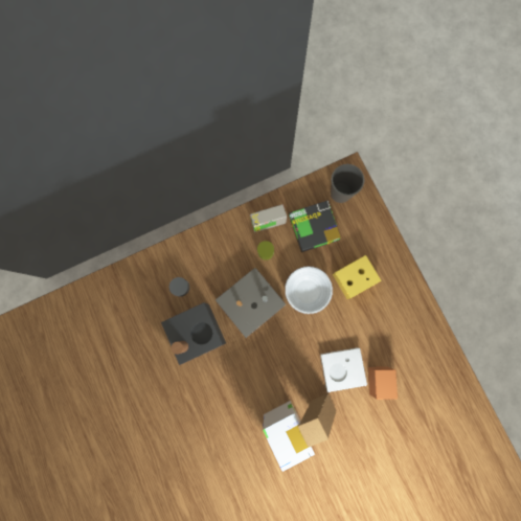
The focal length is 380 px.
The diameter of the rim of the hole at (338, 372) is 4 cm.
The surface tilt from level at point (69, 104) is 90 deg.
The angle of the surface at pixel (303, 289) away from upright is 90 deg.
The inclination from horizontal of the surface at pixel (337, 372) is 1 deg.
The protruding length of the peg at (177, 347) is 5 cm.
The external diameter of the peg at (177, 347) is 2 cm.
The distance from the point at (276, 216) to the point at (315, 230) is 9 cm.
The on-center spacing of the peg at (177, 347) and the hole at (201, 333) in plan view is 5 cm.
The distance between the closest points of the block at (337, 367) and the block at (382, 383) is 1 cm.
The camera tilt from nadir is 10 deg.
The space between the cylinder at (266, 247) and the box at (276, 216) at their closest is 3 cm.
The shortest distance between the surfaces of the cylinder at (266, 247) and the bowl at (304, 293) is 6 cm.
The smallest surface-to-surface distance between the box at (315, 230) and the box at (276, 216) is 1 cm.
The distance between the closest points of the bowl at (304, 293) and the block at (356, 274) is 2 cm.
